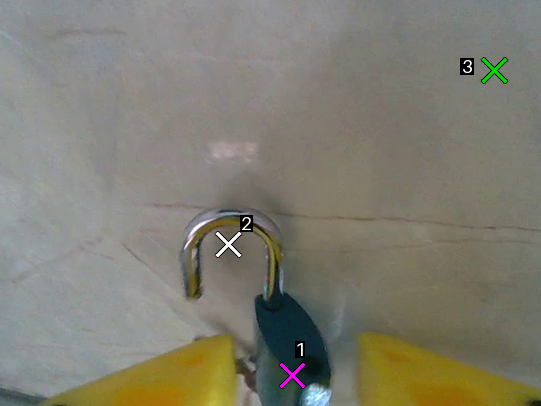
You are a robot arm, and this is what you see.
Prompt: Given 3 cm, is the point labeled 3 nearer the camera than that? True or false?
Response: false

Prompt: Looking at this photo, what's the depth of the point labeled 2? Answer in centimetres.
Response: Roughly 9.9 cm.

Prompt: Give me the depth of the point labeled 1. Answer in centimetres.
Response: Depth: 8.4 cm.

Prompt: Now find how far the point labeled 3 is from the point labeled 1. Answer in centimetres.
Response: Roughly 6.3 cm in a straight line.

